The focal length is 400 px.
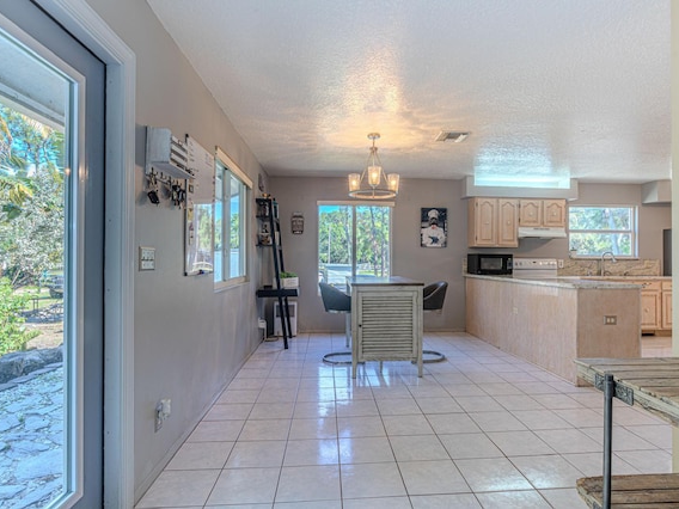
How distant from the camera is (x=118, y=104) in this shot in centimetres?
174

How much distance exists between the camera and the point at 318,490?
193 cm

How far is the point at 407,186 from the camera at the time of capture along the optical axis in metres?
6.13

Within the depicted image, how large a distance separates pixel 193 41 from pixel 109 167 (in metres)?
1.04

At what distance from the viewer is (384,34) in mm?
2177

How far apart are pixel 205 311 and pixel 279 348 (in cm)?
226

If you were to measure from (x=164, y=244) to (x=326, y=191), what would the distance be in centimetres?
410

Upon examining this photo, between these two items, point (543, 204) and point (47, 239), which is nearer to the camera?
point (47, 239)

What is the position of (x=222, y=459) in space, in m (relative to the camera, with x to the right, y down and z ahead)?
(-0.64, 1.14, 2.25)

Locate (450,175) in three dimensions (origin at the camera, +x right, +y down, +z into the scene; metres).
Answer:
(1.64, -1.17, 5.85)

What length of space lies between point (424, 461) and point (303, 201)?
4465 millimetres

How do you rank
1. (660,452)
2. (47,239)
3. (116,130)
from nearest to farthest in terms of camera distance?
(47,239), (116,130), (660,452)

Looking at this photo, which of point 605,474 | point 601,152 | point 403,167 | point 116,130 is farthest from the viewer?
point 403,167

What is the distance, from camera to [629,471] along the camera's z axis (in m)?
2.06

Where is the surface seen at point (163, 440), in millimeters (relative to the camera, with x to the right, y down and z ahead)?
(-931, 985, 2160)

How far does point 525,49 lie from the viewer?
2.32 meters

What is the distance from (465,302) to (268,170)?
141 inches

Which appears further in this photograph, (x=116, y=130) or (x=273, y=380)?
(x=273, y=380)

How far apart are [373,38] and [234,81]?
43.4 inches

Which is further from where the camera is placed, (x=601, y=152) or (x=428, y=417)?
(x=601, y=152)

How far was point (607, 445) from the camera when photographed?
1.23 meters

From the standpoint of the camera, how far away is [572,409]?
292 centimetres

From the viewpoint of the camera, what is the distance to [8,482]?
131 cm
